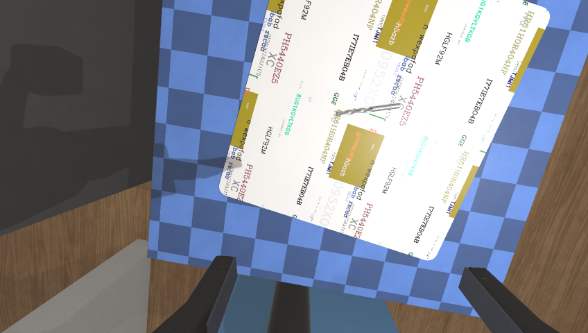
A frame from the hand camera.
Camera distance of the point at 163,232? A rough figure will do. 35 centimeters
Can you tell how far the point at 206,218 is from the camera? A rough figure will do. 34 centimeters
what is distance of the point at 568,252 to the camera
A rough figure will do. 119 centimeters
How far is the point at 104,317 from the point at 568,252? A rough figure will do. 220 centimeters
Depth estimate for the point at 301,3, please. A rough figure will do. 29 centimeters
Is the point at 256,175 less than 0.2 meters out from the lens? no
